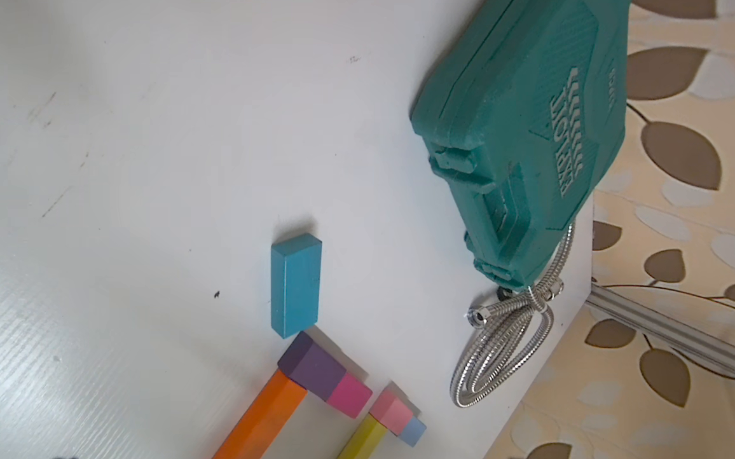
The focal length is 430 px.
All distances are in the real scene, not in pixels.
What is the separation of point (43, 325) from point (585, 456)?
92.6cm

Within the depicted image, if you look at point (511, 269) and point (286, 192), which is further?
point (511, 269)

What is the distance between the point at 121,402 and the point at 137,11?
18.1 centimetres

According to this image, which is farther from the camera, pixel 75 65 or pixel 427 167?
pixel 427 167

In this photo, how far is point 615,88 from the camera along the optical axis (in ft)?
1.318

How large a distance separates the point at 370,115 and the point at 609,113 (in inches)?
9.89

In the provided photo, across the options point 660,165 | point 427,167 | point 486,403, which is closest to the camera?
point 427,167

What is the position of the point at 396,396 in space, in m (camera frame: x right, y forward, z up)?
(0.026, 0.454, -0.164)

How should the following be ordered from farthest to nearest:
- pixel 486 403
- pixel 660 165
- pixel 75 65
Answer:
pixel 486 403 → pixel 660 165 → pixel 75 65

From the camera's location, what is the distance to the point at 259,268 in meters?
0.249

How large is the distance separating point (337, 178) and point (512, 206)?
181 millimetres

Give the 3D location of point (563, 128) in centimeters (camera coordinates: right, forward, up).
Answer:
(14.4, 35.8, 7.2)

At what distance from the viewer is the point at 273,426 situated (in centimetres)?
29.4

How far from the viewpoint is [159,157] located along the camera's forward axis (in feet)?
0.591

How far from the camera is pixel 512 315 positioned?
1.791 feet

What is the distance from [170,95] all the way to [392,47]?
14.4 cm

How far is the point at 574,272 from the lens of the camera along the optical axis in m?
0.773

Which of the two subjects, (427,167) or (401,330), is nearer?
(427,167)

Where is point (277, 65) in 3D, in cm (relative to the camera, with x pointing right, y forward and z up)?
(-4.6, 21.0, 7.7)

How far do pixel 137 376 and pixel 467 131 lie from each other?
232mm

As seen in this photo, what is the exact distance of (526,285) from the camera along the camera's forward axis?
43.7cm

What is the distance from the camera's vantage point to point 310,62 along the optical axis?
0.225 m

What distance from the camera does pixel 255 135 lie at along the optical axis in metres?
0.215
